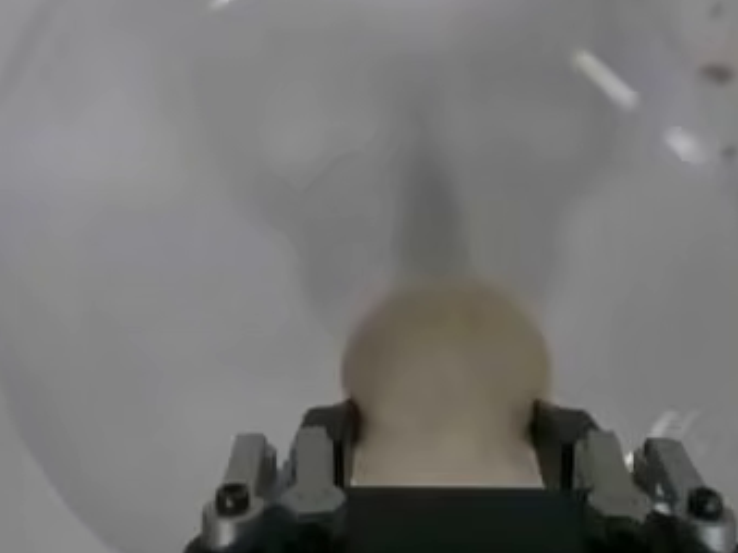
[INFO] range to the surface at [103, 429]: 12in.
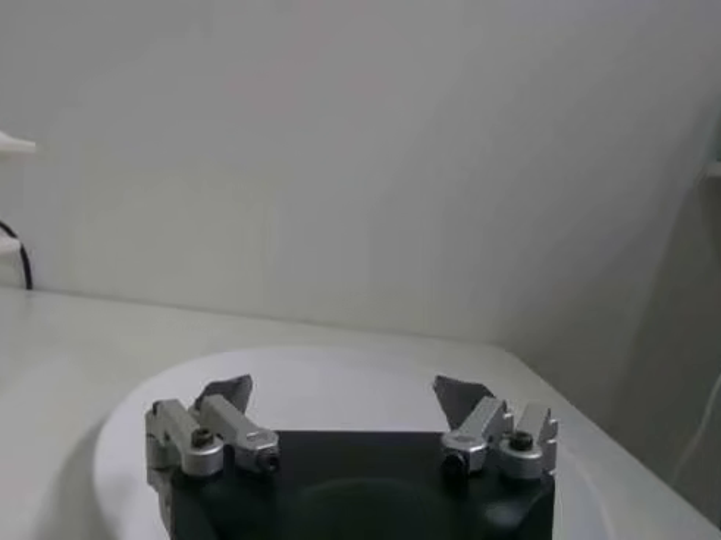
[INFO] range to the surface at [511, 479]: 6in.
